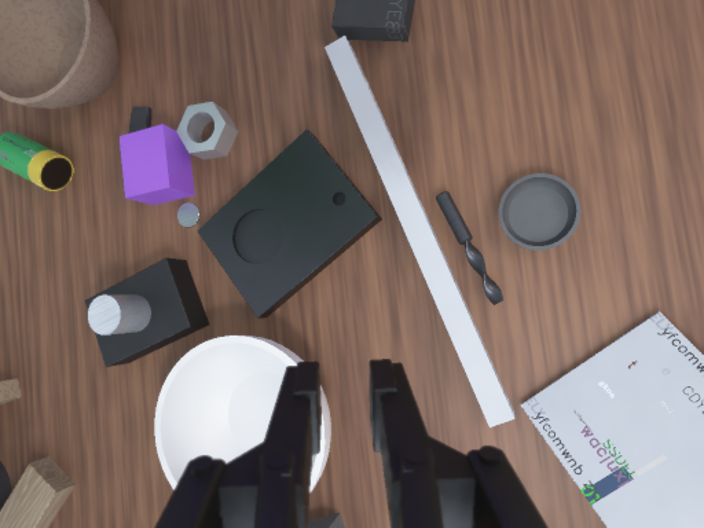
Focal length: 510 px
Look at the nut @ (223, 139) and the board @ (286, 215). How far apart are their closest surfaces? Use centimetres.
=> 3.8
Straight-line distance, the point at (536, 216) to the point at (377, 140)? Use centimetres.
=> 12.1
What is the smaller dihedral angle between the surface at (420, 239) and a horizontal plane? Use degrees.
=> 0
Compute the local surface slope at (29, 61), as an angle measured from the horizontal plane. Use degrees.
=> 63
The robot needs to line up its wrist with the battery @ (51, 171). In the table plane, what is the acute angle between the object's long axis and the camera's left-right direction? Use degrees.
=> 25
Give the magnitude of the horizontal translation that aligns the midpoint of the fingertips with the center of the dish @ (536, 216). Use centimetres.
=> 10.6
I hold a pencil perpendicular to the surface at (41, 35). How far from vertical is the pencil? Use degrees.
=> 62
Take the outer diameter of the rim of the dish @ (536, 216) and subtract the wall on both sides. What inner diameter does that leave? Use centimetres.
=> 4.6
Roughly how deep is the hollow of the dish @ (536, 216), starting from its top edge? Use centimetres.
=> 1.0
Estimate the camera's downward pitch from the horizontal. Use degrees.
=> 73
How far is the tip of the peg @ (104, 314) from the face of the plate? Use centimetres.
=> 3.3
